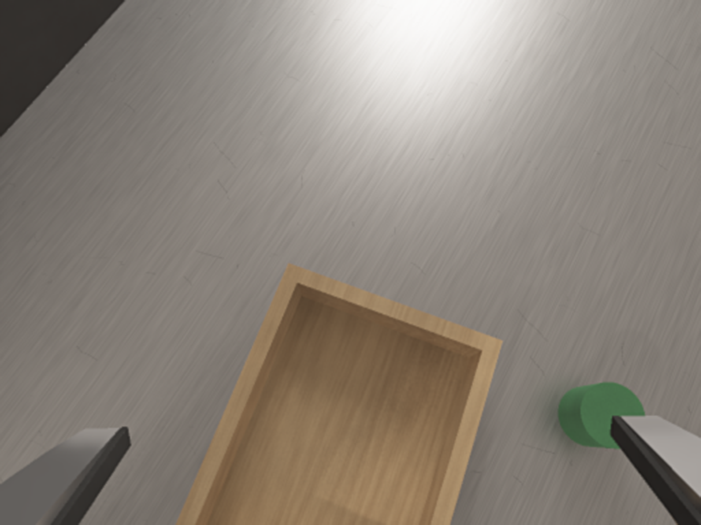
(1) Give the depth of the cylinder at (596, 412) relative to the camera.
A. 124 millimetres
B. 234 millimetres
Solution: B. 234 millimetres
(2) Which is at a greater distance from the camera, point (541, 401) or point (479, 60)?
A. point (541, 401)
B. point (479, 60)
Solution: B. point (479, 60)
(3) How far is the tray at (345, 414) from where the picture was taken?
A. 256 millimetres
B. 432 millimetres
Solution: A. 256 millimetres
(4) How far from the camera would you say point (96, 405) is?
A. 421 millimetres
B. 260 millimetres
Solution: B. 260 millimetres
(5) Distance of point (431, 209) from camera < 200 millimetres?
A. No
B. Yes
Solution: A. No
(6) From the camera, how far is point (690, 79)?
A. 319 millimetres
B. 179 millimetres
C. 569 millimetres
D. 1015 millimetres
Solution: A. 319 millimetres
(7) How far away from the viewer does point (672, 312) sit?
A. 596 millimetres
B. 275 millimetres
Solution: B. 275 millimetres
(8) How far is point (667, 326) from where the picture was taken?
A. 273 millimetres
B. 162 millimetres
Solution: A. 273 millimetres
